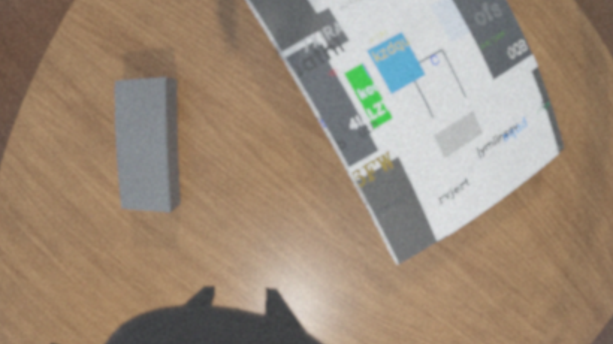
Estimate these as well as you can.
Operator: pointing at the block: required horizontal and vertical move
Robot: Left by 70 millimeters, then up by 54 millimeters
Operator: What is the forward (approach-axis) distance from the jaw tips to the surface at (233, 153)?
Robot: 104 millimeters
Operator: Tell me whether the book is left or right of the end effector.
Robot: Right
Operator: Give me the in-plane correction for aiming the gripper at the surface at (233, 153).
Robot: Left by 13 millimeters, then up by 45 millimeters
